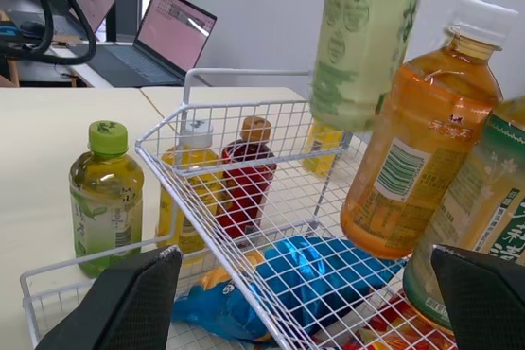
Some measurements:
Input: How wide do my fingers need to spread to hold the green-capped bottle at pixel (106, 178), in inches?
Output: ~2.3 inches
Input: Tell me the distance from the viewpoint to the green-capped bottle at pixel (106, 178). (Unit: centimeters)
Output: ~30.2 centimeters
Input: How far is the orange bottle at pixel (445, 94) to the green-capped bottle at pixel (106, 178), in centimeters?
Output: ~25.6 centimeters
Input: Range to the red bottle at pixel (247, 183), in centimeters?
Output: ~38.1 centimeters
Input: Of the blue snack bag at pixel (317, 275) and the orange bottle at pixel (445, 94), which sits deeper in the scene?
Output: the blue snack bag
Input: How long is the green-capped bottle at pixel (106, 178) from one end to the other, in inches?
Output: ~4.3 inches
